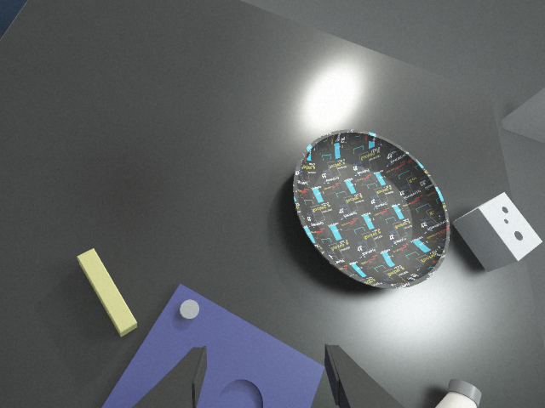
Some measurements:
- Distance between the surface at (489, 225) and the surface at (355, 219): 16.7 cm
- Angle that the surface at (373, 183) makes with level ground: 0°
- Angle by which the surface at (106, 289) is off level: 0°
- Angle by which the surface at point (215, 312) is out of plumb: 90°
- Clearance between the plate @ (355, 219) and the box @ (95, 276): 18.5 cm
